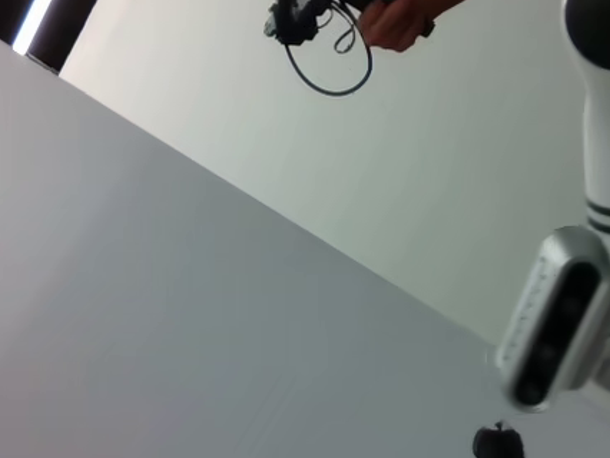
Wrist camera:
**How far into the scene is the point at (66, 324), counting from the camera, in inches? Return JSON.**
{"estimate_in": 34.3}

**The point at (478, 57) vs the point at (120, 349), which is nearer the lens? Return JSON.**
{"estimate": "point at (120, 349)"}

**Is the point at (395, 105) nearer the camera than the point at (27, 401), or is it the reverse? Return JSON.**
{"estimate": "point at (27, 401)"}

**What distance is there between the point at (395, 105) and the point at (478, 57), in inches? Return JSON.**
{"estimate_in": 6.5}

**Between the point at (342, 402) and the point at (311, 179), which is at greater depth? Return JSON.**
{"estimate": "point at (311, 179)"}

**Can you measure the point at (120, 349) to the point at (311, 179), in inches? Return JSON.**
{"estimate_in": 27.3}

